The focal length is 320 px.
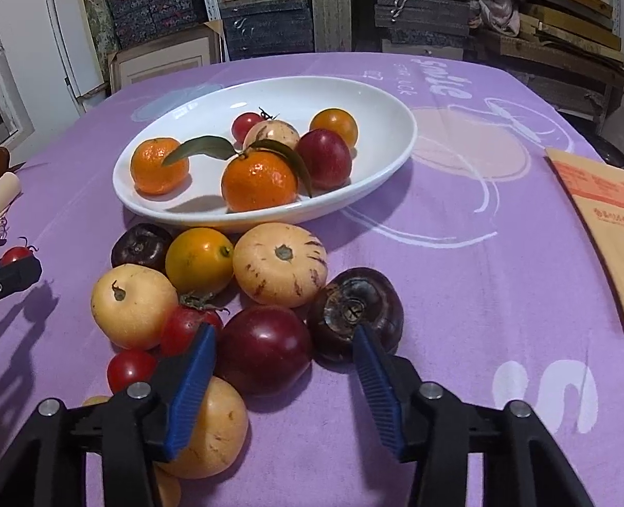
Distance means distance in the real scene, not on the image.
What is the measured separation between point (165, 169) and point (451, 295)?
207 millimetres

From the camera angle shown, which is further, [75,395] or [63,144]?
[63,144]

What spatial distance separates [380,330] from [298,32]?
1374 millimetres

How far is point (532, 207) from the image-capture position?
0.207m

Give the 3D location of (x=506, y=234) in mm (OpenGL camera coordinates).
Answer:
(135, 12, -189)

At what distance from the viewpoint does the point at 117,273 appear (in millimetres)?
140

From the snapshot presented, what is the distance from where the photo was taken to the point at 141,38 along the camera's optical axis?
3.831 ft

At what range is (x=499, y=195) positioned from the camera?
0.714ft

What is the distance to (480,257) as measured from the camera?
17.7 centimetres

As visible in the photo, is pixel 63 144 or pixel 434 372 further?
pixel 63 144

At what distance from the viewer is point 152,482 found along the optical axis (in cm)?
4.6

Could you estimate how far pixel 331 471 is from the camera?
0.350ft

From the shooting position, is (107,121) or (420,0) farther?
(420,0)

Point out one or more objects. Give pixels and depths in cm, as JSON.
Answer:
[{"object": "dark red plum", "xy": [264, 349], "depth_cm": 11.3}]

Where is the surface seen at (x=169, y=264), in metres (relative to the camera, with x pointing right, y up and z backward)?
(-0.073, -0.006, -0.151)

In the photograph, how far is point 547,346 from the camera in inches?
5.17

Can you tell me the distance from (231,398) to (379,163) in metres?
0.187

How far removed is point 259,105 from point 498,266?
0.954ft
